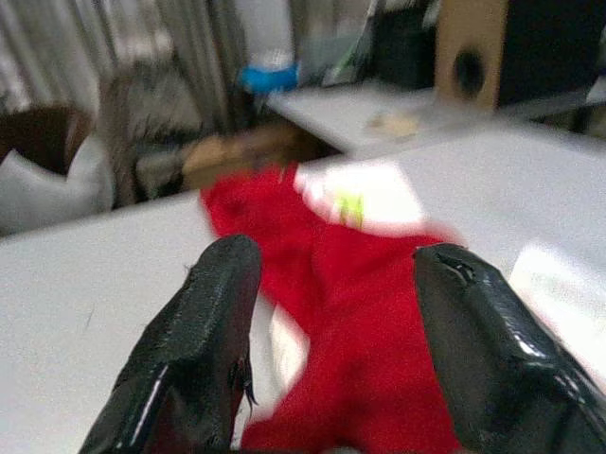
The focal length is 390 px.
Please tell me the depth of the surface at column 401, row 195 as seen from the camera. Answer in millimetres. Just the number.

534

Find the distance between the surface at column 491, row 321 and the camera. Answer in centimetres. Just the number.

6.5

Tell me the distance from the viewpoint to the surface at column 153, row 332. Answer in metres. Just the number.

0.065

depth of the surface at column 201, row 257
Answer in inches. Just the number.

3.4

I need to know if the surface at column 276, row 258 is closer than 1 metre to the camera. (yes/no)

yes

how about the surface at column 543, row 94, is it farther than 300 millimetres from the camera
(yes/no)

yes

